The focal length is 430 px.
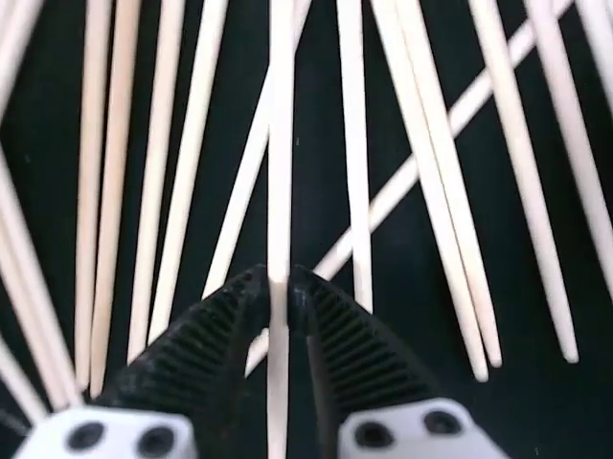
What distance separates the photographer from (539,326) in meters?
0.16

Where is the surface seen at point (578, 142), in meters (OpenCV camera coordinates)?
(0.083, -0.024, 0.131)

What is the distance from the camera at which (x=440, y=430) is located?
7.6 cm

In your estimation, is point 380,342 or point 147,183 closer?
point 380,342

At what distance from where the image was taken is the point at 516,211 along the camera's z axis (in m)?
0.14

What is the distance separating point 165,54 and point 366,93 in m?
0.06

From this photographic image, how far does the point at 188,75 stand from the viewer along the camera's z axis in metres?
0.13

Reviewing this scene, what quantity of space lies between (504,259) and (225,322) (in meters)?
0.10

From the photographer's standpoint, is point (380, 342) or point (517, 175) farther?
point (517, 175)

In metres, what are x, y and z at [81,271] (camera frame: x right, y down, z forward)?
(-0.076, 0.017, 0.152)

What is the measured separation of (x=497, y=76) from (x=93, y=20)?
11.5cm

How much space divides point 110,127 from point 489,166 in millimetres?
117

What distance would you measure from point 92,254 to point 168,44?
7.6 centimetres

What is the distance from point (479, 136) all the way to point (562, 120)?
0.02 meters

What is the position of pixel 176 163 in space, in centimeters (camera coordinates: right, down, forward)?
(-4.0, -1.9, 13.9)

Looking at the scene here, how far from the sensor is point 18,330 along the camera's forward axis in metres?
0.16

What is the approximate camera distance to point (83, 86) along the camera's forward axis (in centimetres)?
13.0

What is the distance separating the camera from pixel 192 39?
0.12 m

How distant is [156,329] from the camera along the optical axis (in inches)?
6.21

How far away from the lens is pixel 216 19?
4.71 inches

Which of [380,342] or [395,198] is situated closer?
[380,342]
